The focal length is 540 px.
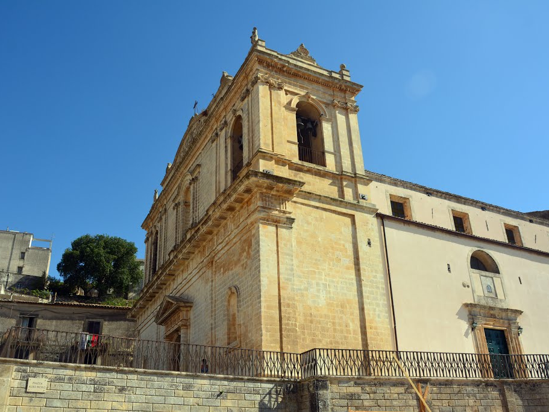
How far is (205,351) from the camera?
15047 mm

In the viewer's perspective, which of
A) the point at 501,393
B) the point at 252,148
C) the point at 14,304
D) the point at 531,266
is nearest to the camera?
the point at 501,393

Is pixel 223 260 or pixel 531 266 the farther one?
pixel 531 266

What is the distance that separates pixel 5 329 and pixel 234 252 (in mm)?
18314

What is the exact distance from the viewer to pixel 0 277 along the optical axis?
48.8 m

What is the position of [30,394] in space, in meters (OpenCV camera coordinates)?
(-4.85, 3.74, 10.73)

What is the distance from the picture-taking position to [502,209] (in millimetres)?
24414

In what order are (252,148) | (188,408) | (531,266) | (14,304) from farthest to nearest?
(14,304)
(531,266)
(252,148)
(188,408)

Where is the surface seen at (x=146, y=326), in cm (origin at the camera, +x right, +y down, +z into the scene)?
(-626, 588, 2639)

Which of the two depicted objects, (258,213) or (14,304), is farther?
(14,304)

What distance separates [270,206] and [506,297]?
9920 mm

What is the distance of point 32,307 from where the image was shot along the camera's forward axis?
29100 mm

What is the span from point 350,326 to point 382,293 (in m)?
1.75

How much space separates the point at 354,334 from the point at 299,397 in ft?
11.3

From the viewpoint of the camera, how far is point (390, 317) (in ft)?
54.5

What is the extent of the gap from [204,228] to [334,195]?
4.60 metres

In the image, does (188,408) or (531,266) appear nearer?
(188,408)

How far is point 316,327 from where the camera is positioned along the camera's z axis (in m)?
15.2

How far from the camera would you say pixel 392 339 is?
53.5ft

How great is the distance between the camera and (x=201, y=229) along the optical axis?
750 inches

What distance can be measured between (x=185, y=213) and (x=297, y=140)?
800 centimetres

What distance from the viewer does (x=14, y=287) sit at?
48.6m

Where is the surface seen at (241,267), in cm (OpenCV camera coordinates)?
(-98, 184, 1624)
